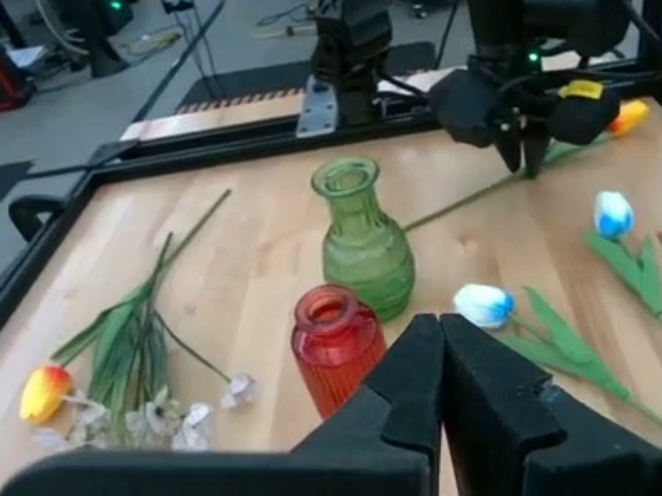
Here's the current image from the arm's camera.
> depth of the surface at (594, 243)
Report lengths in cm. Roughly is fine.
Around 44 cm.
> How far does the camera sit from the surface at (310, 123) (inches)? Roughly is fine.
Around 29 in.
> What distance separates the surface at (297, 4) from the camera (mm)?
Around 4617 mm.
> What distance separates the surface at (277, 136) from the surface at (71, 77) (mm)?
Around 4254 mm.
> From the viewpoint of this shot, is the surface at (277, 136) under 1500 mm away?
Yes.
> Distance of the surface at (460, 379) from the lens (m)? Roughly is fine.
Around 0.08 m.
